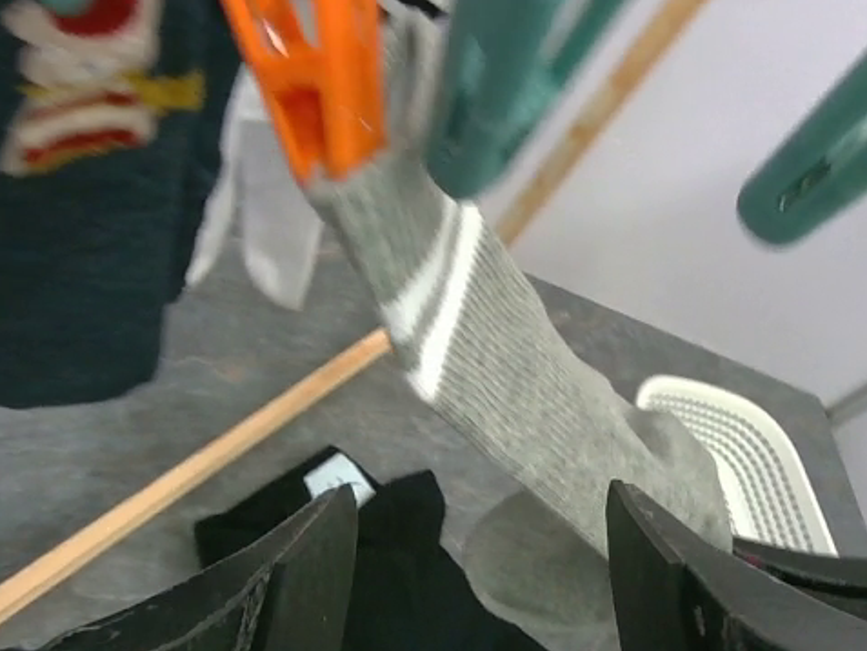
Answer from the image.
Question: If the navy sock at column 80, row 193 slides left in the image, does the sideways gap between it and the orange peg at column 306, row 68 get smaller?
a. no
b. yes
Answer: a

Question: In an unmirrored copy of the camera image, which side of the grey sock at column 515, row 377 would the navy sock at column 80, row 193 appear on: left or right?
a. left
b. right
Answer: a

Question: Would it be a mistake to say the grey sock at column 515, row 377 is farther from the camera than the orange peg at column 306, row 68?
a. yes
b. no
Answer: b

Question: An arm moving in from the image's left side grabs the first object it reaches horizontally. Which is it, the orange peg at column 306, row 68 or the grey sock at column 515, row 377?
a. the orange peg
b. the grey sock
Answer: a

Question: Zoomed in at the bottom of this image and scrolling up, which of the grey sock at column 515, row 377 or the orange peg at column 306, row 68 comes into view first?
a. the orange peg
b. the grey sock
Answer: b

Question: Towing the grey sock at column 515, row 377 and the orange peg at column 306, row 68 away from the lens together, is the grey sock at column 515, row 377 the trailing one?
a. yes
b. no
Answer: b

